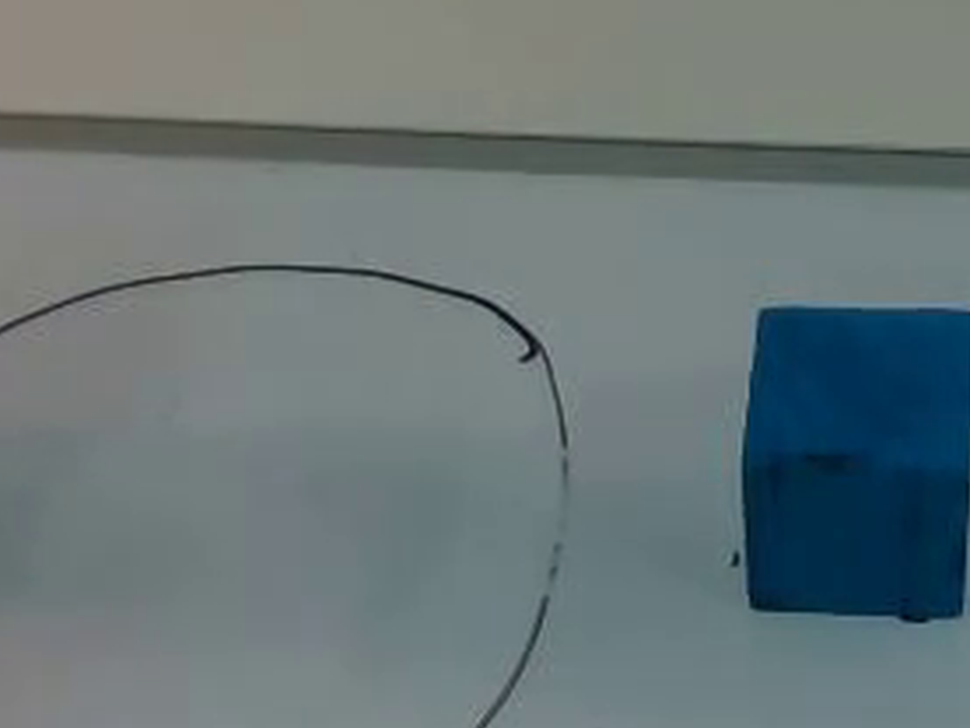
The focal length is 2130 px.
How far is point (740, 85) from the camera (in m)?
0.611
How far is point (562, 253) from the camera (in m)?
0.562
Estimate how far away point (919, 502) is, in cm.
44.2
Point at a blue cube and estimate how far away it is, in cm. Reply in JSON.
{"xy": [863, 397], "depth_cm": 44.7}
